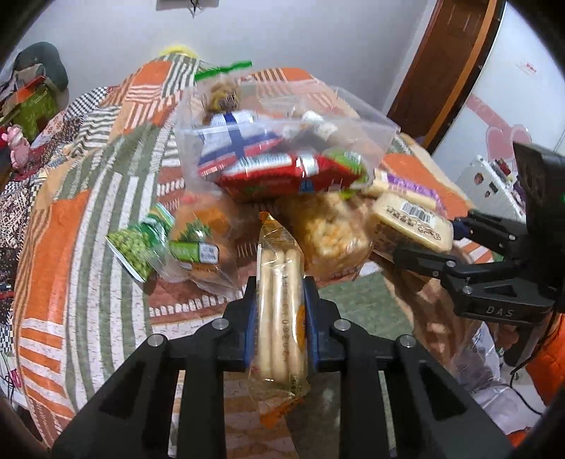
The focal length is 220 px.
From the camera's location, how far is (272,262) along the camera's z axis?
0.362 ft

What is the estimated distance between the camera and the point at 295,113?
11.85 inches

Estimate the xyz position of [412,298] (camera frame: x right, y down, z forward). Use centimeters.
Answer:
(10.9, 5.9, 15.2)

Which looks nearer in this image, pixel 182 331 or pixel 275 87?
pixel 182 331

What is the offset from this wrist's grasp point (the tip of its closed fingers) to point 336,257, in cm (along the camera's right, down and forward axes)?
(3.6, -1.5, 1.3)

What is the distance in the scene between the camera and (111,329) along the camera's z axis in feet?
0.396

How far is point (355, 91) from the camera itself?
5.739ft

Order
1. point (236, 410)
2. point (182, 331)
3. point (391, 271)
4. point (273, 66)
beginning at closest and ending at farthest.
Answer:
point (236, 410)
point (182, 331)
point (391, 271)
point (273, 66)

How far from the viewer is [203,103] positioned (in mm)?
231

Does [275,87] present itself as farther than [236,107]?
Yes

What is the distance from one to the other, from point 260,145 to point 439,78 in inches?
85.68

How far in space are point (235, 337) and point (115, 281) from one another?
0.152 meters

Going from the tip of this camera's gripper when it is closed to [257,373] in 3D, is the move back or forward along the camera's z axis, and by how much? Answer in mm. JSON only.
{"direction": "back", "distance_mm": 53}

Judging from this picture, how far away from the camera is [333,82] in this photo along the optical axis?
160.7 cm

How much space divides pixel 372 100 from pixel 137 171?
93.93 inches

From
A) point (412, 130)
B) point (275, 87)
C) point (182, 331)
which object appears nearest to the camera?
point (182, 331)

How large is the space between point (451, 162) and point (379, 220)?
4.269 feet

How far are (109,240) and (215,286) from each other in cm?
10.3

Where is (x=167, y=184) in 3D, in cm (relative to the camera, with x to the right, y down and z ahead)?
(-13.6, -5.2, 22.5)

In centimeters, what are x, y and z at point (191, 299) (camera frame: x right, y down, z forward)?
(-7.1, 5.5, 15.0)

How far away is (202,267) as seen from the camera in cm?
13.3

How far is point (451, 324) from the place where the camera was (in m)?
0.131

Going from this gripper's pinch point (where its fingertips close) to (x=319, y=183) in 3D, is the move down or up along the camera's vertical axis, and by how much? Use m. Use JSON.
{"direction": "up", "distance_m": 0.064}

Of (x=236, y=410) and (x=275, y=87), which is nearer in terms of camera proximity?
(x=236, y=410)

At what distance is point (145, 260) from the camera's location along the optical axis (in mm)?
143

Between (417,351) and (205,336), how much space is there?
0.077 metres

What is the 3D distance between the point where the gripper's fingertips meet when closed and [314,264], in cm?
2.9
